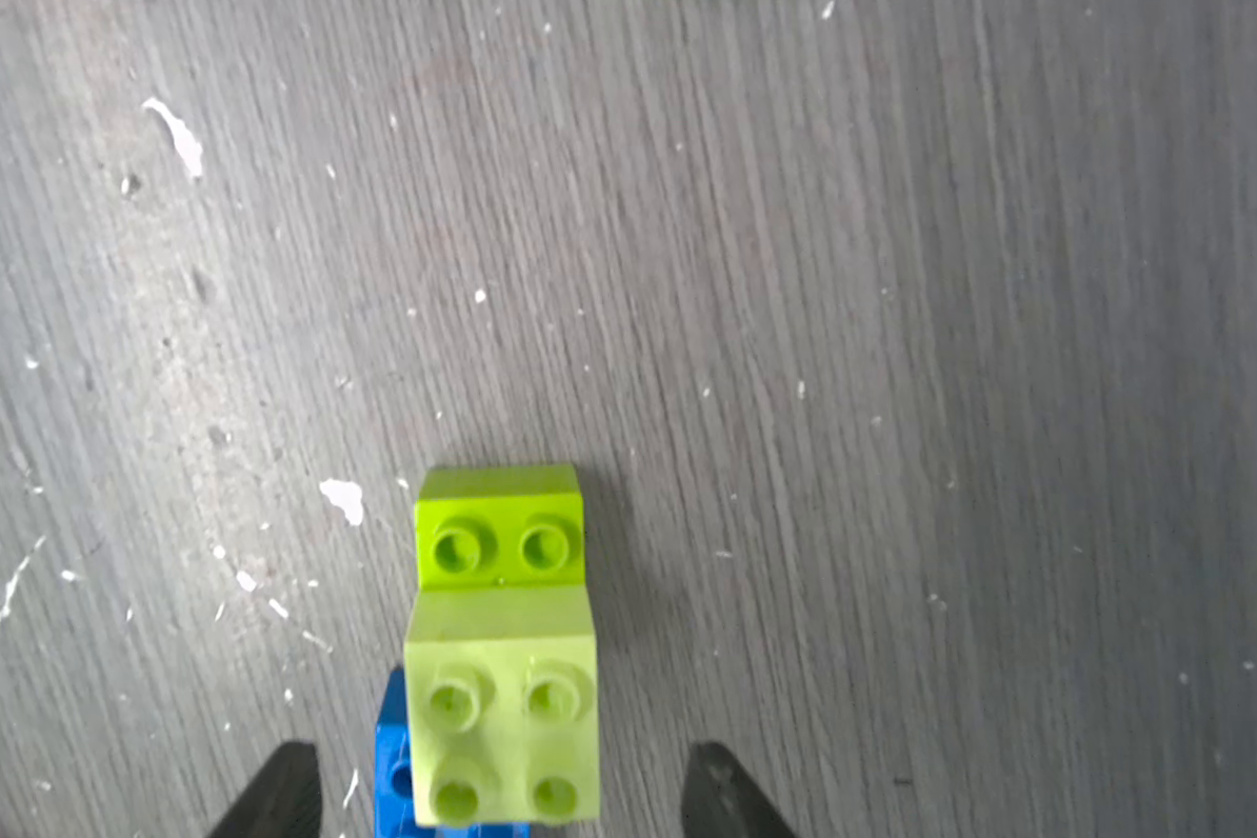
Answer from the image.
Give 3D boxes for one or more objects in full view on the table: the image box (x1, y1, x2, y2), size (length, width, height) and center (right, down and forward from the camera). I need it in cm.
1. lime green toy block: [415, 465, 585, 590], [3.0, 1.8, 2.3], [-2.5, 1.6, 13.8] cm

